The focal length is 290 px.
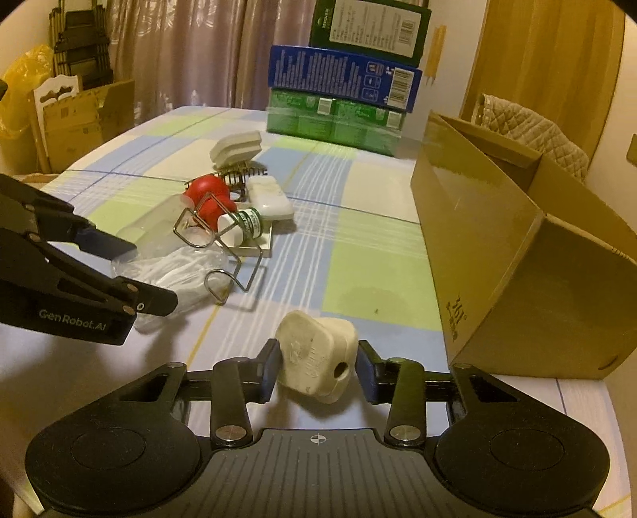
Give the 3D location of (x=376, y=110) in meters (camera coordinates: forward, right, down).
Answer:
(0.484, 0.108, -0.303)

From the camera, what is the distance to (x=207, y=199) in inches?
10.54

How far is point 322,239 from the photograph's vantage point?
0.983 ft

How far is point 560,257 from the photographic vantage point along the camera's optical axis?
0.123m

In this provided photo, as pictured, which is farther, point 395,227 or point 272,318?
point 395,227

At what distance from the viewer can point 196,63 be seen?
1.239 metres

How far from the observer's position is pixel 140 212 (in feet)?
0.966

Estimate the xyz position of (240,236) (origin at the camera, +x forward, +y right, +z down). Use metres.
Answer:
(0.252, -0.068, -0.034)

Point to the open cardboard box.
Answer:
(498, 247)

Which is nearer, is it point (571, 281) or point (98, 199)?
point (571, 281)

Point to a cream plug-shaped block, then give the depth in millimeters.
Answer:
(317, 361), 120 millimeters

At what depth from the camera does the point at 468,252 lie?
0.652 feet

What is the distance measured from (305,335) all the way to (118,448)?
0.092 metres

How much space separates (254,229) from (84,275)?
0.168m

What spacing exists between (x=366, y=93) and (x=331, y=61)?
8.9 centimetres

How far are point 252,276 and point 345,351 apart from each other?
140mm

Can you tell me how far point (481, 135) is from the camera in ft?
1.191

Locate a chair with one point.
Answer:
(39, 119)

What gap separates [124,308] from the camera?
11.4 centimetres

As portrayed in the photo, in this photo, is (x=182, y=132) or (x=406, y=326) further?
(x=182, y=132)
